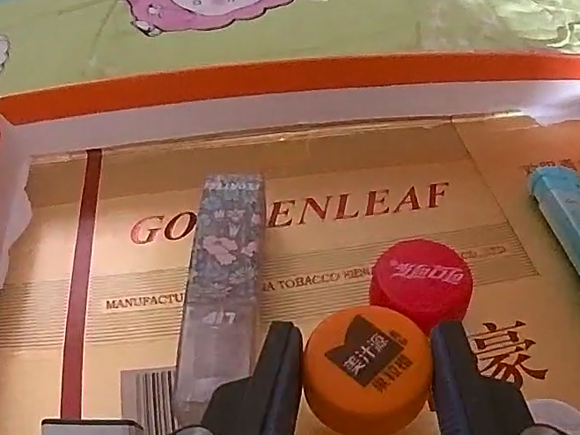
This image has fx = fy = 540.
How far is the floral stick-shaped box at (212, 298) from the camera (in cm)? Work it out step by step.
True size ≈ 1.9 cm
Endpoints: (184, 295), (258, 303)
Size in the image = √((258 − 184)² + (303 − 295)²) = 74 px
Depth = focal length × true size ÷ size in the image = 540 × 1.9 ÷ 74 = 13.9 cm
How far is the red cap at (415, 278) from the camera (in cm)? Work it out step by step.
True size ≈ 3.0 cm
Endpoints: (378, 258), (468, 307)
Size in the image = √((468 − 378)² + (307 − 258)²) = 102 px
Depth = focal length × true size ÷ size in the image = 540 × 3.0 ÷ 102 = 15.9 cm
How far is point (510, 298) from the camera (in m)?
0.168
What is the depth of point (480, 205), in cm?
19.7
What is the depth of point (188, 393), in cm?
11.6
